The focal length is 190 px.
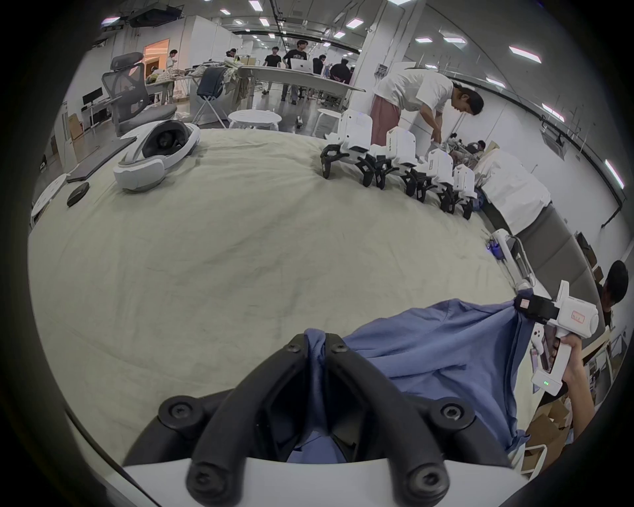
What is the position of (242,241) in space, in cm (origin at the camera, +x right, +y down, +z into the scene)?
(-11.4, -1.8, 26.8)

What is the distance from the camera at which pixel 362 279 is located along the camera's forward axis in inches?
11.14

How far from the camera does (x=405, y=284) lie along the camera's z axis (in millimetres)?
300

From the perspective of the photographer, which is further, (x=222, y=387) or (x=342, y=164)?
(x=342, y=164)

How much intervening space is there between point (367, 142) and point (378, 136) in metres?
0.92

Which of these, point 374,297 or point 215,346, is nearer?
point 215,346

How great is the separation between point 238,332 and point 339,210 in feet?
0.98

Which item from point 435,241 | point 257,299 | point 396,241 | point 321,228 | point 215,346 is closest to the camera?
point 215,346

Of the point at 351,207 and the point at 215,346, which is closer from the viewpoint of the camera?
the point at 215,346

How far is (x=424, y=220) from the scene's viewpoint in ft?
1.54

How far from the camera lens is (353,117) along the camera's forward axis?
0.41 meters

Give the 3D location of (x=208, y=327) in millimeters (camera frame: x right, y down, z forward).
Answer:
(-126, 85, 182)

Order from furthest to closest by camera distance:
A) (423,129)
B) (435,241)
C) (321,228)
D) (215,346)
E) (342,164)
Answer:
(423,129), (342,164), (435,241), (321,228), (215,346)

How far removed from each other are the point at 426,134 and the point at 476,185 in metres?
2.81

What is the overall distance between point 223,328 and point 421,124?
4063 mm

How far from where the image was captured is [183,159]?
1.227 ft

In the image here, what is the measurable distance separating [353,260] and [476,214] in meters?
0.87

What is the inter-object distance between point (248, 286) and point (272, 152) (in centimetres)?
42.9

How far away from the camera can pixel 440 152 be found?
1.625ft

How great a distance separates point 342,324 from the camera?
0.23 m

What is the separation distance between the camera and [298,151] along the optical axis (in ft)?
1.72

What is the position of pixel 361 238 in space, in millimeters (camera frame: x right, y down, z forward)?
(83, -29, 344)

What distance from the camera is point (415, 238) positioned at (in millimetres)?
400
